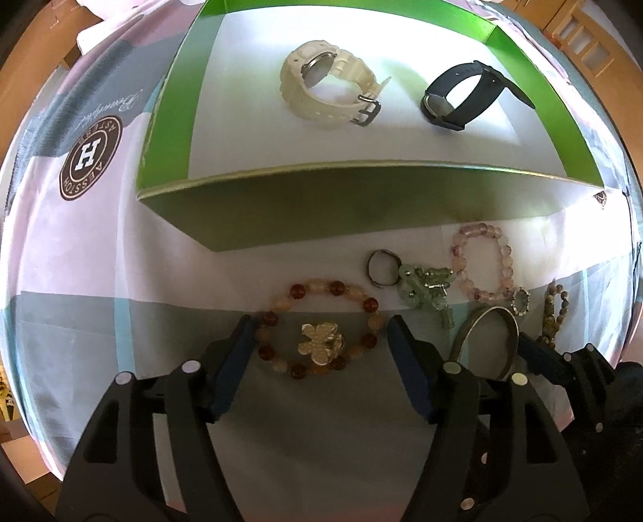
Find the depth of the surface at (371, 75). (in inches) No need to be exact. approx. 5 in
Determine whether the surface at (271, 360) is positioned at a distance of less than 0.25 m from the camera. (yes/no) yes
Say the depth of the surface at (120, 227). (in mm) approx. 118 mm
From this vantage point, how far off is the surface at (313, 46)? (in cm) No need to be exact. approx. 11 cm
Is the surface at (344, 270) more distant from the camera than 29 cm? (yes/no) no
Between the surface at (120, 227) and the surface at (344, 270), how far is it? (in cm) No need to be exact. approx. 14 cm
